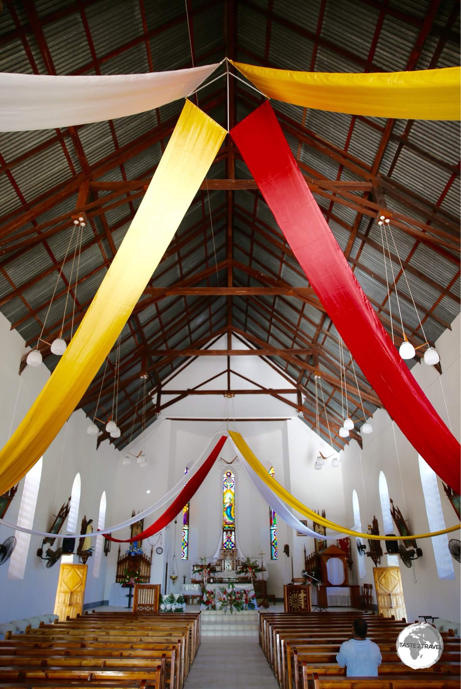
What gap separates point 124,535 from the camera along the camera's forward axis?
613 inches

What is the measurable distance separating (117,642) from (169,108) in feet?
26.5

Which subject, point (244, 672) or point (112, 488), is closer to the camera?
point (244, 672)

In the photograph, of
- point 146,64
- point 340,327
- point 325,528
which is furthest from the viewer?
point 325,528

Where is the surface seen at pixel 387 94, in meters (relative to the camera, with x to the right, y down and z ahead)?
(0.96, -1.54, 2.76)

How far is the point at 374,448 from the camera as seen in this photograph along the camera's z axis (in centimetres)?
1316

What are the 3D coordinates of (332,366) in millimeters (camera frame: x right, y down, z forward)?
(2885, 623, 12664)

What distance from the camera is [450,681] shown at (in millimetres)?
3488

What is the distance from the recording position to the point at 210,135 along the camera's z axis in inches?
149

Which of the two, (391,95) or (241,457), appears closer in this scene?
(391,95)

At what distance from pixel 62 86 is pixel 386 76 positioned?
6.48 feet

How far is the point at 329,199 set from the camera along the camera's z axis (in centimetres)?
791

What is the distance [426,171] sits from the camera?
21.7ft

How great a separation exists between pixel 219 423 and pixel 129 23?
534 inches

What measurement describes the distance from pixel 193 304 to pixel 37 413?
35.7 feet

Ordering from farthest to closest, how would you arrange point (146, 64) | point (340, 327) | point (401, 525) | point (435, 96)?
point (401, 525)
point (146, 64)
point (340, 327)
point (435, 96)

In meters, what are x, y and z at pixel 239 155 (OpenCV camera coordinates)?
(0.18, -3.94, 9.36)

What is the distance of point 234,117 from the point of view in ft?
30.7

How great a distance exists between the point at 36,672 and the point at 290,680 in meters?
2.92

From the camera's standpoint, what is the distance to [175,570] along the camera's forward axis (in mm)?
15914

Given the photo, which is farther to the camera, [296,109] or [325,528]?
[325,528]

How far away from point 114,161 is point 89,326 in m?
5.22

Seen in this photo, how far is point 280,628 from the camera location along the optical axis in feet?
24.3
